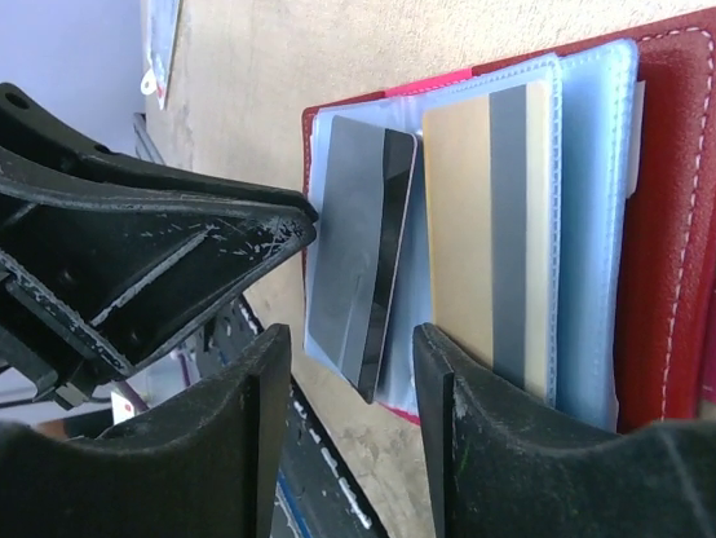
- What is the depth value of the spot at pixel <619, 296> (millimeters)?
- 95 millimeters
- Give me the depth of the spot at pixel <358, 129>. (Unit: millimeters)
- 160 millimeters
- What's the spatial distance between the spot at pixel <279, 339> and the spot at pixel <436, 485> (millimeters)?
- 52 millimeters
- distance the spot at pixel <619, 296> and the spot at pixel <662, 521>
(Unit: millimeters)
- 70 millimeters
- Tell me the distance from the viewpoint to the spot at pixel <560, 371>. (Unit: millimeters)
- 101 millimeters
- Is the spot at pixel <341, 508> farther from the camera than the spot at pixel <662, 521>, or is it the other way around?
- the spot at pixel <341, 508>
